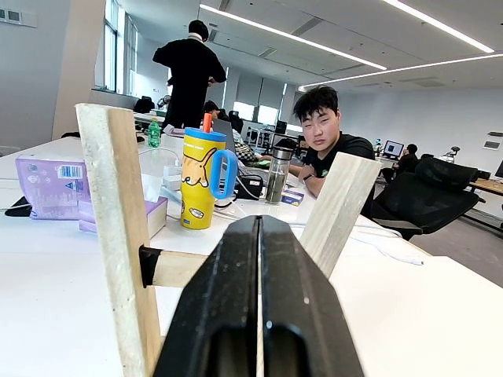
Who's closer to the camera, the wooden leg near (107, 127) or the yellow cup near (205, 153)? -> the wooden leg
